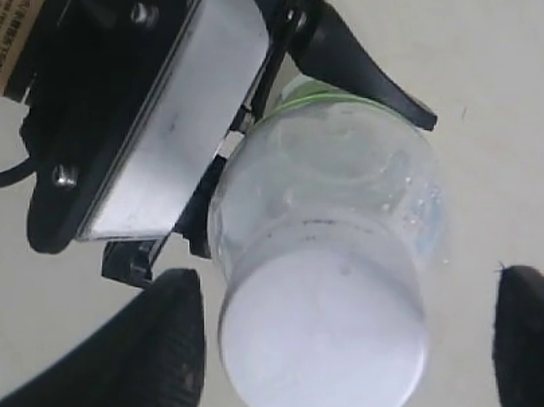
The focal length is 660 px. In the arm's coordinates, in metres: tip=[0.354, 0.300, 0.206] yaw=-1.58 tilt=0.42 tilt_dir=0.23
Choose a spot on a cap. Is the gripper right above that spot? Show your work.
Cap: pixel (323, 352)
Where the gripper would land: (352, 319)
Gap right in the picture: about -0.006 m
Gap up in the picture: about -0.006 m
Picture right, in the arm's axes = (cos(yaw), sin(yaw)) = (cos(-1.58), sin(-1.58)) = (-0.009, -1.000)
Picture up, in the arm's axes = (-sin(yaw), cos(yaw)) = (1.000, -0.009)
Move = gap right * picture right + gap up * picture up = -0.006 * (-0.009, -1.000) + (-0.006) * (1.000, -0.009) = (-0.006, 0.006) m
Target = tip + move = (0.354, 0.300) + (-0.006, 0.006) = (0.348, 0.306) m
Distance to move = sqrt((-0.006)^2 + 0.006^2) = 0.008 m
Lined up (within 0.02 m)? 0.008 < 0.02, so yes
